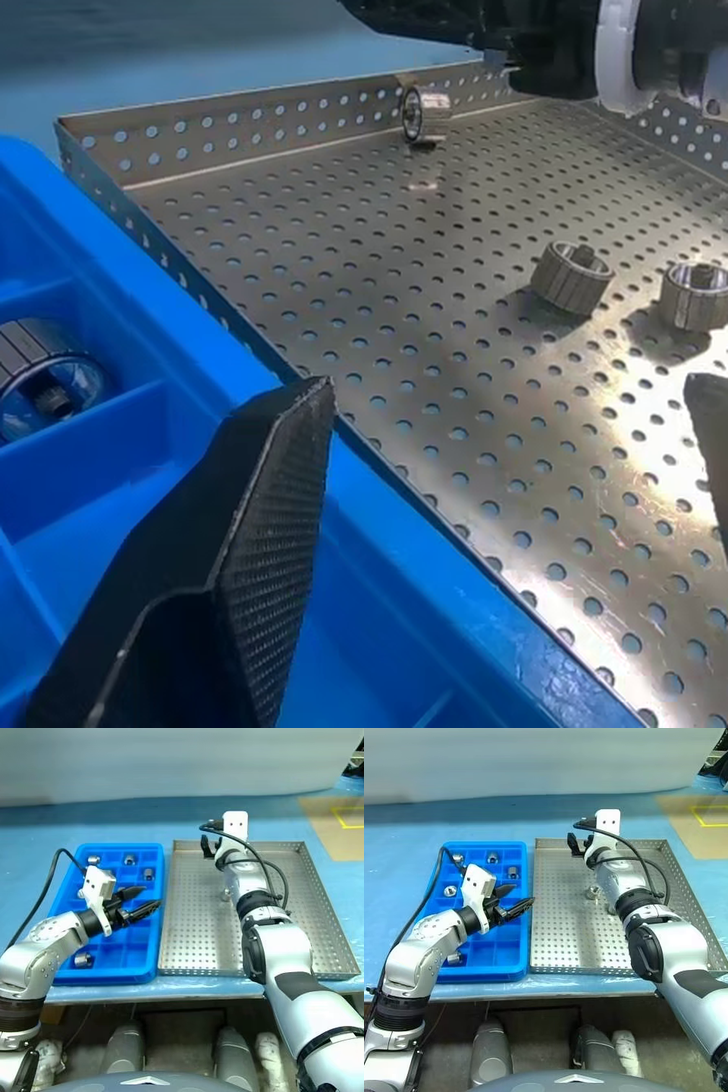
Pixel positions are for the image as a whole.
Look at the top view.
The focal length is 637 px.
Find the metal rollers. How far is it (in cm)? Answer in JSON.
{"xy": [572, 276], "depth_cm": 29.4}
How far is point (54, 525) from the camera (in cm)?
16.8
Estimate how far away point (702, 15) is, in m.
0.184
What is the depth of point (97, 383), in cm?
18.9
